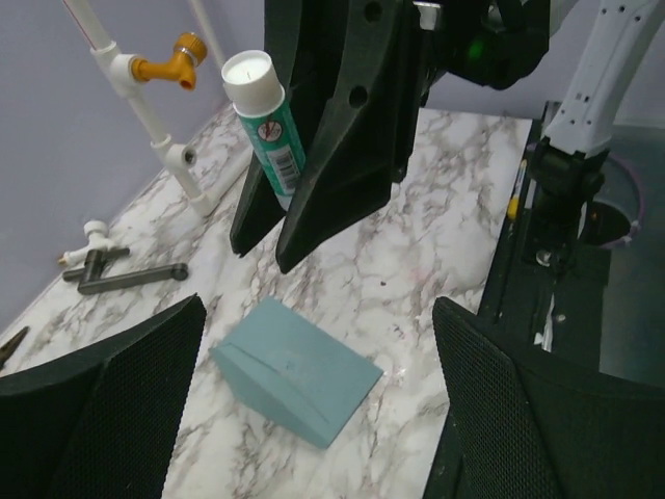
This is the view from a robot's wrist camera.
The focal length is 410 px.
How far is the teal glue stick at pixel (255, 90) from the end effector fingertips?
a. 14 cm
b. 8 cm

b. 8 cm

